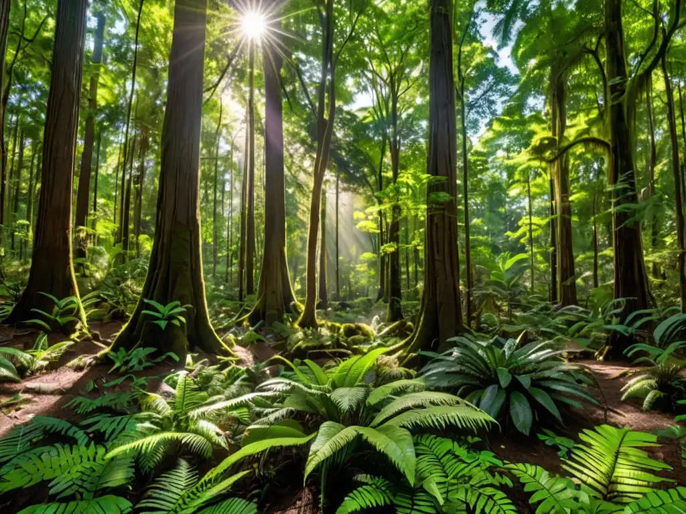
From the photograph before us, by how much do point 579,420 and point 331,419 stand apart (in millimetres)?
2413

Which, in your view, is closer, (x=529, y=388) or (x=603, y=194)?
(x=529, y=388)

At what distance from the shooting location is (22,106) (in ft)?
40.7

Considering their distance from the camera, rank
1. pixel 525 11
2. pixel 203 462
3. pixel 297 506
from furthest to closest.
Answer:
pixel 525 11 → pixel 203 462 → pixel 297 506

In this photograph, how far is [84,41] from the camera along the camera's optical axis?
604 centimetres

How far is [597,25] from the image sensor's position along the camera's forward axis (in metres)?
7.11

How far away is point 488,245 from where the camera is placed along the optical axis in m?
19.6

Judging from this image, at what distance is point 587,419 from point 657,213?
3.44m

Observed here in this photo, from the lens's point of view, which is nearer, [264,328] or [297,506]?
[297,506]

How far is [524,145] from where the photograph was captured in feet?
40.7

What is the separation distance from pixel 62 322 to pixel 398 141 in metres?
13.4

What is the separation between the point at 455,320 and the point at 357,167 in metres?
13.6

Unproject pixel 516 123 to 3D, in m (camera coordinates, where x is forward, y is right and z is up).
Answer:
(11.12, 6.04, 4.65)

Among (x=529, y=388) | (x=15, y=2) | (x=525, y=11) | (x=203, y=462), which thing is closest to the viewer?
(x=203, y=462)

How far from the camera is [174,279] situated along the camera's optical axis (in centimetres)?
509

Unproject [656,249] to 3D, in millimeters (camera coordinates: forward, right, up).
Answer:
(11047, 10809, 266)

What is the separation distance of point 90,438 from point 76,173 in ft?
66.9

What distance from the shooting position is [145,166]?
642 inches

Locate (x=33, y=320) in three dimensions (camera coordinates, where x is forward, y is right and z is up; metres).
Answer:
(4.74, -4.59, -0.95)

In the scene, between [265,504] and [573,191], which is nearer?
[265,504]

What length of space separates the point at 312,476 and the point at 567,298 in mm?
10512

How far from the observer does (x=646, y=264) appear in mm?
10398

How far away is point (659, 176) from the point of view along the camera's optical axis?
13.8m
